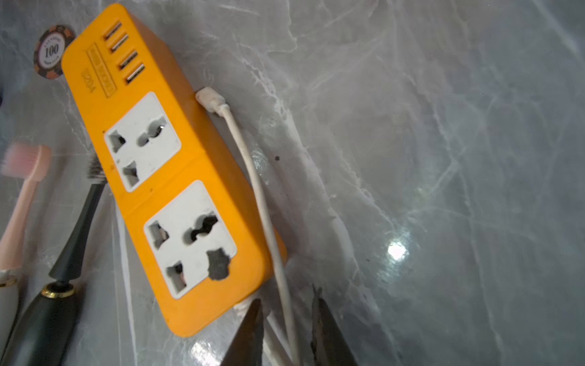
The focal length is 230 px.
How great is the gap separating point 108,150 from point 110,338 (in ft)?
0.337

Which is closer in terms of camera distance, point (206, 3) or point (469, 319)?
point (469, 319)

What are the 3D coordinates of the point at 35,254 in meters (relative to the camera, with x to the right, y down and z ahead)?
(-0.175, 0.046, 0.151)

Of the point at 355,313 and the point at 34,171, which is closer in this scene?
the point at 355,313

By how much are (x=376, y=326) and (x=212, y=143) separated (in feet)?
0.355

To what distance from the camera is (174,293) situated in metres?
0.091

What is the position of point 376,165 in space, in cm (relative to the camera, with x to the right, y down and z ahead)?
(4.0, -0.8, 10.9)

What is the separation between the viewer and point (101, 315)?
0.134 metres

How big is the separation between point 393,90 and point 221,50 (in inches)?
4.01

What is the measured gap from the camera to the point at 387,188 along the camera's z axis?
0.107m

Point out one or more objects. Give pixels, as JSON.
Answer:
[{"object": "thin plug cable", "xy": [252, 167]}]

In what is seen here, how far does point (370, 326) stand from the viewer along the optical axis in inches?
3.98

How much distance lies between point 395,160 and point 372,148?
1.2 cm

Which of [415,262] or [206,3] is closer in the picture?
[415,262]

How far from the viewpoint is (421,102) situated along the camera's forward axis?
108 millimetres

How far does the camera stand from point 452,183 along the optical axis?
0.101 m

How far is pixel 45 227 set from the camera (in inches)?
5.99

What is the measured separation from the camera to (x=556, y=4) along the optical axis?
101 mm
